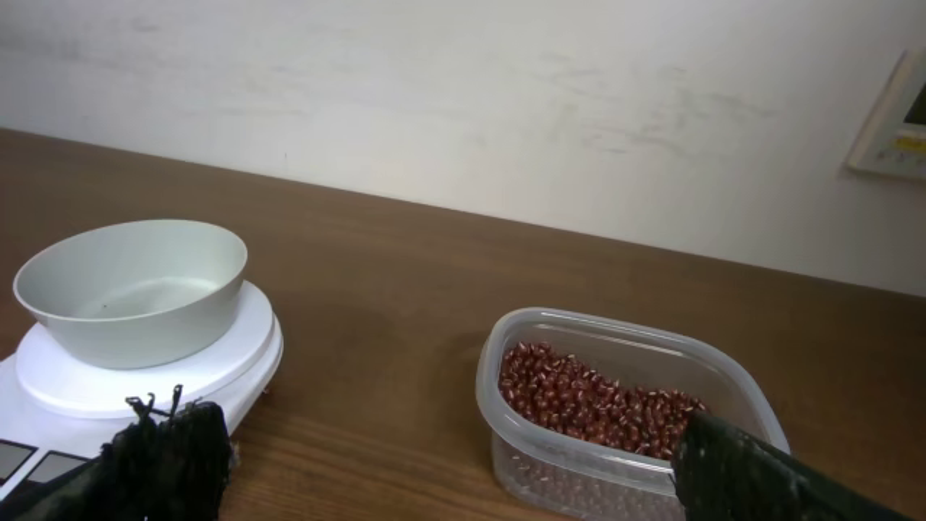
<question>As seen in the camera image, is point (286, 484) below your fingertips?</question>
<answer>yes</answer>
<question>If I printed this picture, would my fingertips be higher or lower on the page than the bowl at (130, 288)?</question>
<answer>lower</answer>
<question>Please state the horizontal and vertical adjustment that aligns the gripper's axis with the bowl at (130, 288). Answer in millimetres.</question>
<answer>234 to the left and 85 down</answer>
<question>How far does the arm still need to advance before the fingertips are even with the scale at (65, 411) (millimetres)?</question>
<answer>121</answer>
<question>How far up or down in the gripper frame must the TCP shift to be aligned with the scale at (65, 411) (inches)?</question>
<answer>4.2 down</answer>
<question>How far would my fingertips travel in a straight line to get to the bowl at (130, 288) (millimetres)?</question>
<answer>331</answer>
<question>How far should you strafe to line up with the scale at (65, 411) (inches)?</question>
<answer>8.4 to the left</answer>
